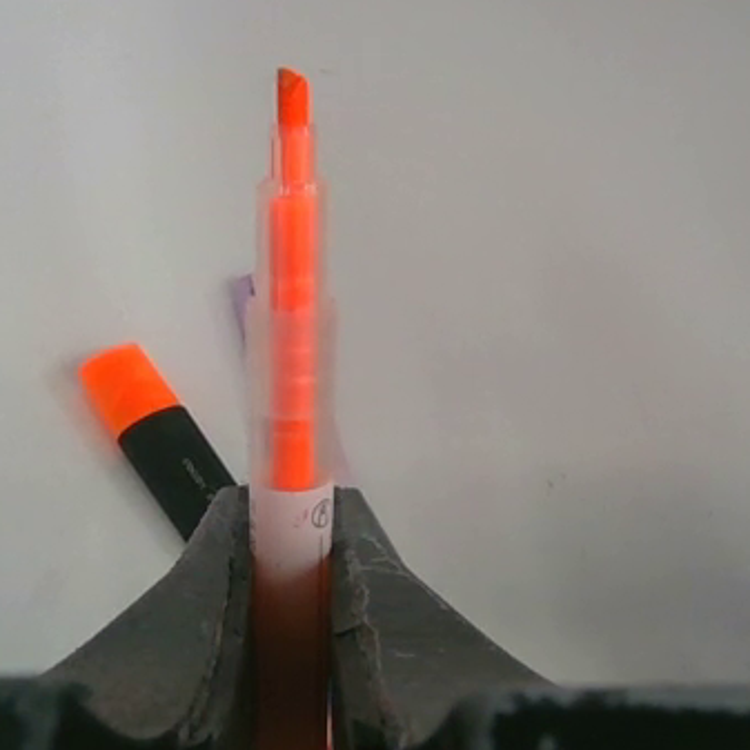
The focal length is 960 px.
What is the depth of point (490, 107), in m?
0.526
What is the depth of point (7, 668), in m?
0.280
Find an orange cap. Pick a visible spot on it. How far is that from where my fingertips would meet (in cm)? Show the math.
Where the fingertips would meet: pixel (295, 511), depth ≈ 14.9 cm
Orange cap: pixel (125, 388), depth ≈ 33.3 cm
Ahead = object depth - fingertip depth = 33.3 - 14.9 = 18.4 cm
Right of the fingertips ≈ -6.1 cm
Down from the fingertips ≈ -2.1 cm
Total distance = √(ahead² + right² + down²) = √(18.4² + (-6.1)² + (-2.1)²) = 19.5 cm
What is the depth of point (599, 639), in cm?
33.3
